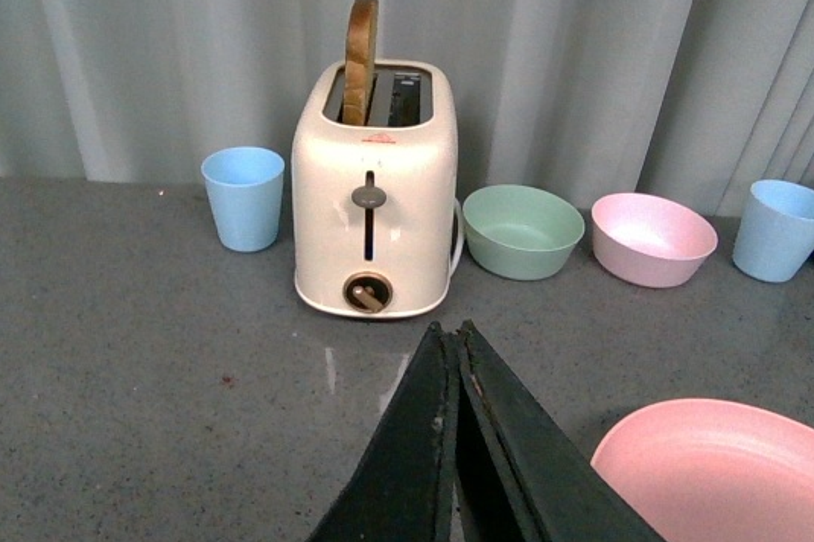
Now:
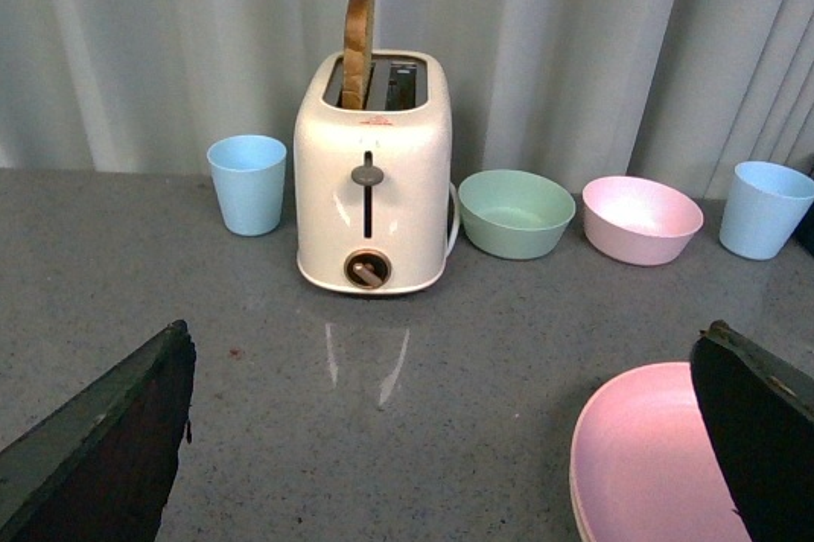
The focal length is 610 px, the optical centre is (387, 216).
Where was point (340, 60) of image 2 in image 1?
[341, 70]
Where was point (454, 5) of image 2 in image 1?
[460, 14]
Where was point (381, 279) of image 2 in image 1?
[381, 303]
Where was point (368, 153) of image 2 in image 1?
[370, 172]
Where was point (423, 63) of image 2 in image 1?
[428, 74]
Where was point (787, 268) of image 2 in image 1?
[803, 292]
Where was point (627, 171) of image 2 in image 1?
[637, 186]
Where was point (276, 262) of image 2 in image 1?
[272, 281]
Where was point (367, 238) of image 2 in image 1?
[368, 260]
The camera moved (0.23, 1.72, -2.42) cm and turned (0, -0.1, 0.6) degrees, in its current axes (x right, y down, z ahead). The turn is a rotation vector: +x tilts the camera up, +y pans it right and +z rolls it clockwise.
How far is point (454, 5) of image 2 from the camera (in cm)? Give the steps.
Match in image 1: (460, 14)
Lens distortion: small
With the camera's turn undone = (460, 14) rotated by (0, 0.1, -0.6) degrees = (459, 13)
Shift in y = 13 - 5 = 8 px, too small to triangulate
Estimated depth: about 65.1 cm
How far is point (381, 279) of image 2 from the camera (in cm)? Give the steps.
Match in image 1: (381, 303)
Lens distortion: small
With the camera's turn undone = (381, 303) rotated by (0, 0.1, -0.6) degrees = (383, 303)
Shift in y = 303 - 279 = 24 px
Pixels from centre = 303 - 216 = 87 px
Depth = (focal length * move down - pixels from centre * move ahead) / shift = (610 * 1.72 - 87 * (-2.42)) / 24 = (1049.2 - (-210.54)) / 24 = 1259.74 / 24 = 52.5 cm
